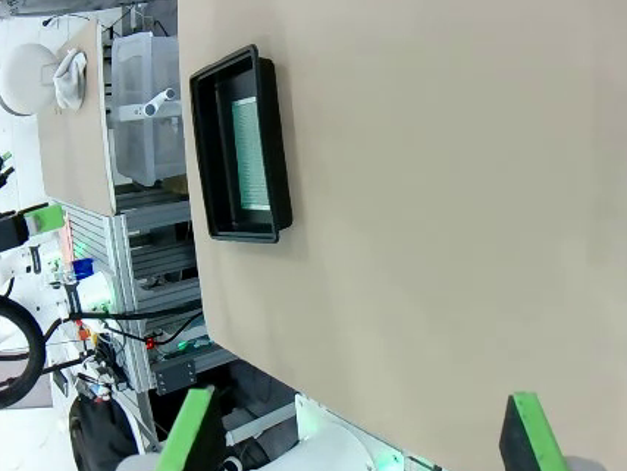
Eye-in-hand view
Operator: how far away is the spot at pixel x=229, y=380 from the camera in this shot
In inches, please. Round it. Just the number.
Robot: 103
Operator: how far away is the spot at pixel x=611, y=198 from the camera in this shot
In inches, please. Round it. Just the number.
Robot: 11
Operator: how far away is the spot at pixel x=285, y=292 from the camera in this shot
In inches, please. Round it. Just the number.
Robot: 22
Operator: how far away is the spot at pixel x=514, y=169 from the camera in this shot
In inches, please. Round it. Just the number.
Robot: 13
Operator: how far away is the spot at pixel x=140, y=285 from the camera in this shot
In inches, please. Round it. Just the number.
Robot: 65
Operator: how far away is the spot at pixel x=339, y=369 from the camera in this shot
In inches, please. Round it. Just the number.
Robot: 20
